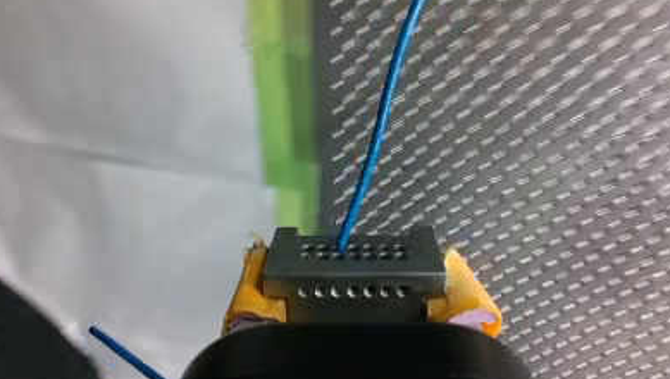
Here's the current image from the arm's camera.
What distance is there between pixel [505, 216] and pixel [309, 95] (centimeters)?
Straight line: 18.7 centimeters.
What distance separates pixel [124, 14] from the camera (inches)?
Somewhere near 17.5 inches.
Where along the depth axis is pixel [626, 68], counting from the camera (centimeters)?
The camera is 35.2 centimeters from pixel [626, 68].
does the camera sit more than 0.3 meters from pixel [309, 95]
yes
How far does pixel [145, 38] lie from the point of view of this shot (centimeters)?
Looks like 44.8 centimeters.
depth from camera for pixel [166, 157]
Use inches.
Pixel [166, 157] sits about 19.5 inches away.
